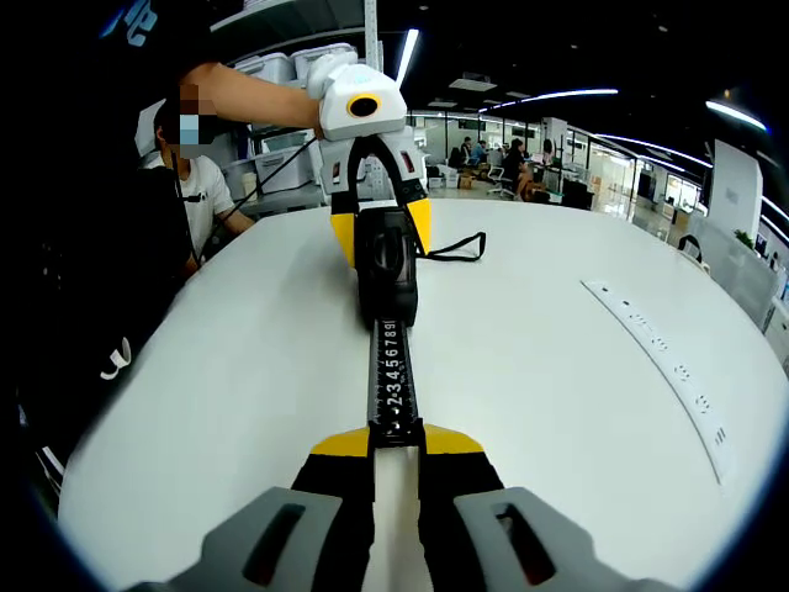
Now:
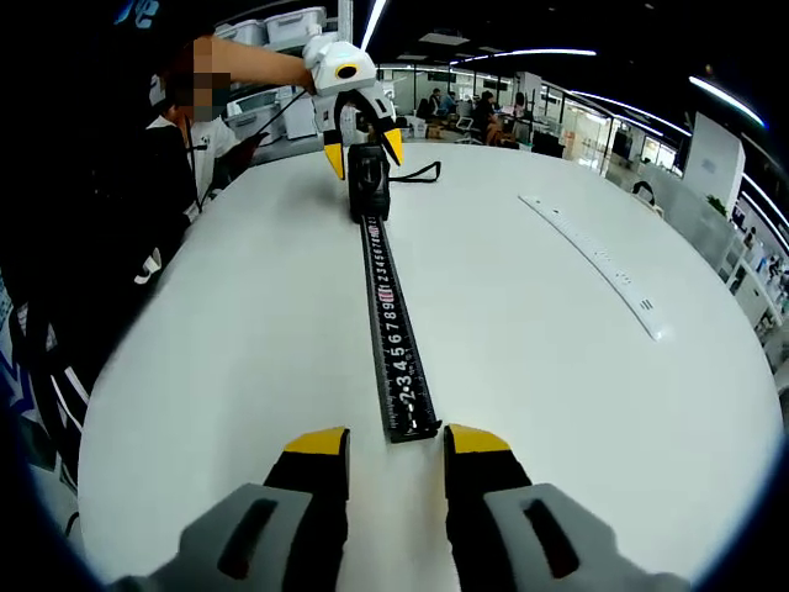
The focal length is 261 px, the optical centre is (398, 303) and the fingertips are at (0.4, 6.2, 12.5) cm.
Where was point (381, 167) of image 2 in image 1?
[404, 245]
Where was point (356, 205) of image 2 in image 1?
[367, 306]
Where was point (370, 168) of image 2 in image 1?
[385, 248]
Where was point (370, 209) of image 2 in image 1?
[389, 307]
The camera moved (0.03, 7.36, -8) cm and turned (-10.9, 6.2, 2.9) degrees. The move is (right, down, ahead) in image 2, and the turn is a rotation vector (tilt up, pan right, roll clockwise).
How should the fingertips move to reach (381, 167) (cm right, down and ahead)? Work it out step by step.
Match in image 1: (404, 245)
Lens distortion: too large to triangulate
Estimated depth ≈ 25.3 cm
Right of the camera ≈ -1.8 cm
Down from the camera ≈ -14.7 cm
From the fingertips = (right, down, depth) - fingertips = (-1.8, -14.7, 25.3) - (0.4, 6.2, 12.5) = (-2.2, -20.9, 12.8) cm
Is that point where the fingertips would close? no
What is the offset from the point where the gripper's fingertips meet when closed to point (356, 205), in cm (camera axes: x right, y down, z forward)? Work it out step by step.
Match in image 1: (367, 306)
Lens distortion: too large to triangulate
Estimated depth ≈ 27.3 cm
Right of the camera ≈ -4.6 cm
Down from the camera ≈ -10.9 cm
From the fingertips = (right, down, depth) - fingertips = (-4.6, -10.9, 27.3) - (0.4, 6.2, 12.5) = (-5.0, -17.1, 14.8) cm
Is that point where the fingertips would close? no
